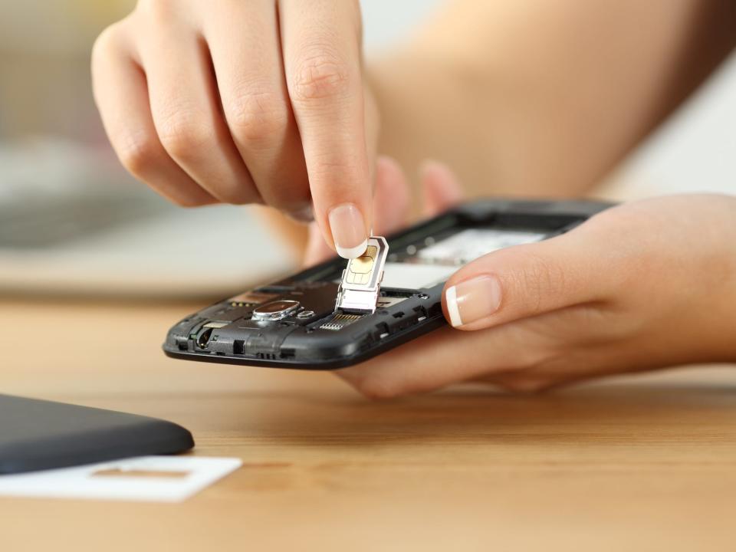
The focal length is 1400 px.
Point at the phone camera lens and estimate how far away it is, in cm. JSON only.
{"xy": [275, 310], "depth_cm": 35.3}
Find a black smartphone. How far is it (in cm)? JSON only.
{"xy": [399, 303], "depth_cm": 35.4}
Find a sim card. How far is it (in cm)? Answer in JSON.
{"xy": [363, 278], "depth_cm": 35.9}
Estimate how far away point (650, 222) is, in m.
0.389
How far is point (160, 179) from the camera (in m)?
0.400
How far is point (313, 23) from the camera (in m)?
0.360
